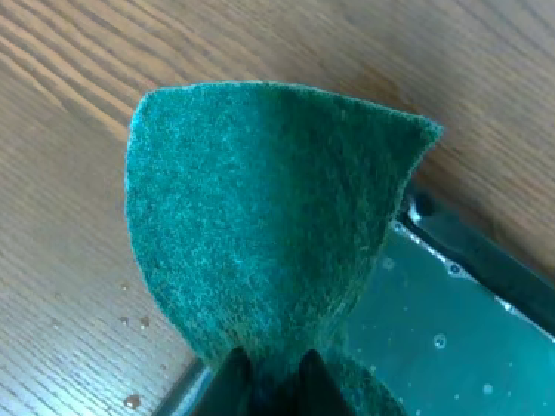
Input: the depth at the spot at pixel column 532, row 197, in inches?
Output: 10.9 in
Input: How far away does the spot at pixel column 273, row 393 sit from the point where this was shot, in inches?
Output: 3.4 in
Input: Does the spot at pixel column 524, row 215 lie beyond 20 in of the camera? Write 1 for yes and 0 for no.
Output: 0
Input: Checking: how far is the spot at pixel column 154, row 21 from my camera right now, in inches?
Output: 10.8 in
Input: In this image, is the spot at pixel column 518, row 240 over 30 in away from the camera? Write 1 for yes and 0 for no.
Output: 0
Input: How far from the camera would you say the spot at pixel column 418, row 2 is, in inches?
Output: 11.7 in
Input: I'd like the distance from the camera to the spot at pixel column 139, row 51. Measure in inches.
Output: 10.6 in
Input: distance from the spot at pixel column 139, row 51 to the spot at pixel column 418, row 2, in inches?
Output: 6.7 in
